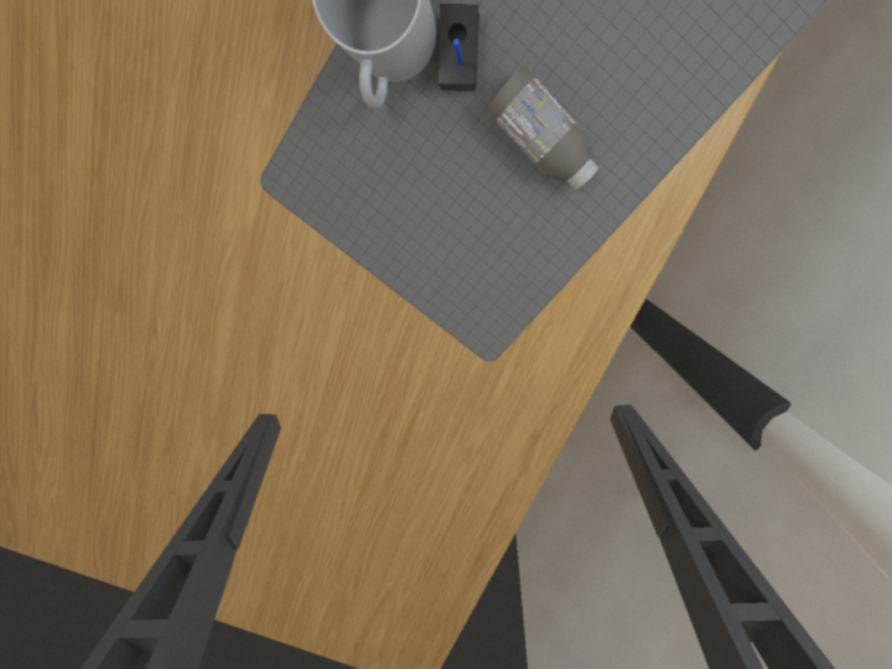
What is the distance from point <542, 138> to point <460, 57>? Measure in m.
0.105 meters.
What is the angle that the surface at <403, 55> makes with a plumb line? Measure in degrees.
0 degrees.
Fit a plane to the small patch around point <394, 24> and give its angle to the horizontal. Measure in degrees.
0 degrees.
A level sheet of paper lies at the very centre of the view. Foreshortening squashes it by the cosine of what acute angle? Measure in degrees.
20 degrees.
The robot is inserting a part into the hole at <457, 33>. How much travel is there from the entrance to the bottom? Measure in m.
0.020 meters.
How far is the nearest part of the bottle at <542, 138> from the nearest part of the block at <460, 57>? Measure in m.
0.024 meters.
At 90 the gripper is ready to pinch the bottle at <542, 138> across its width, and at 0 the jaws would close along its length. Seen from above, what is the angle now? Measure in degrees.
45 degrees.
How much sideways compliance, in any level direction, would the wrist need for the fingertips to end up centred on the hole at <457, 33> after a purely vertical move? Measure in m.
0.203 meters.
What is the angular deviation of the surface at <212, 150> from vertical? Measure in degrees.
90 degrees.
